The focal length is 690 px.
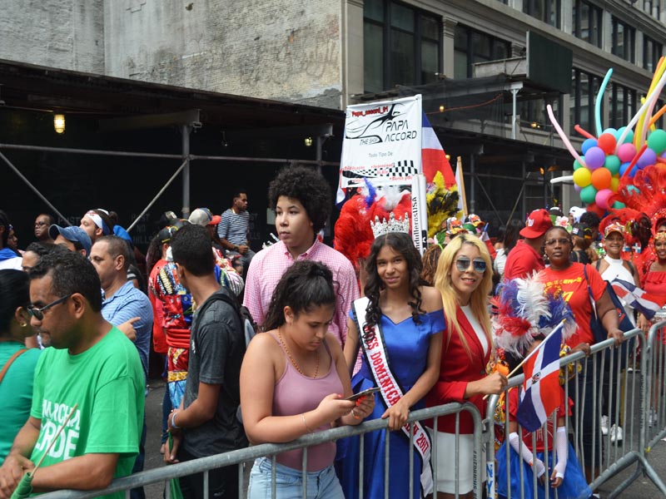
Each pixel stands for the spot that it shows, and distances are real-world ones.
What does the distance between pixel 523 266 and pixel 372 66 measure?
15735mm

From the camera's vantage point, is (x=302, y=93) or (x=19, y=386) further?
(x=302, y=93)

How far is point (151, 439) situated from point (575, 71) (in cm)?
3052

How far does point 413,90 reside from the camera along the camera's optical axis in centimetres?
1767

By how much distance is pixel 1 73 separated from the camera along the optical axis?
8.65m

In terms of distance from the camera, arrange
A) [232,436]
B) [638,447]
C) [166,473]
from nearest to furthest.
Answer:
[166,473]
[232,436]
[638,447]

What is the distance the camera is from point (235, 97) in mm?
11383

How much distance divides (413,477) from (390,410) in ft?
1.54

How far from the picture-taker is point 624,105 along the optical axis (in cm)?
3706

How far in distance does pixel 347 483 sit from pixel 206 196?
1300 cm

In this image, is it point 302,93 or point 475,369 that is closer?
point 475,369

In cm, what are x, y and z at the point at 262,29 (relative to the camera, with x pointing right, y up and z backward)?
(-218, 682, -2138)

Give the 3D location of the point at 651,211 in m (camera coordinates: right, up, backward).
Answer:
(3.79, 0.45, -8.20)

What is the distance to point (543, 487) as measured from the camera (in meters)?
4.35

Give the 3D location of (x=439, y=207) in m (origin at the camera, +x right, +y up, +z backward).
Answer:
(1.01, 0.40, -6.52)

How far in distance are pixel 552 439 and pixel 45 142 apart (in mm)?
11642

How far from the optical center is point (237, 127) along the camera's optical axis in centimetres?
1557

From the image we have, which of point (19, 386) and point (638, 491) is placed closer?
point (19, 386)

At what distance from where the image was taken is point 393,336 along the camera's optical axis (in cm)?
353

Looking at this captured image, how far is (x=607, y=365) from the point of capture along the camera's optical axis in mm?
5875

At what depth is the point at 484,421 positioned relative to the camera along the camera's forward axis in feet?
12.0

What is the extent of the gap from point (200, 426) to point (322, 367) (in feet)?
2.42

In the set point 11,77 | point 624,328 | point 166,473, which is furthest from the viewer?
point 11,77
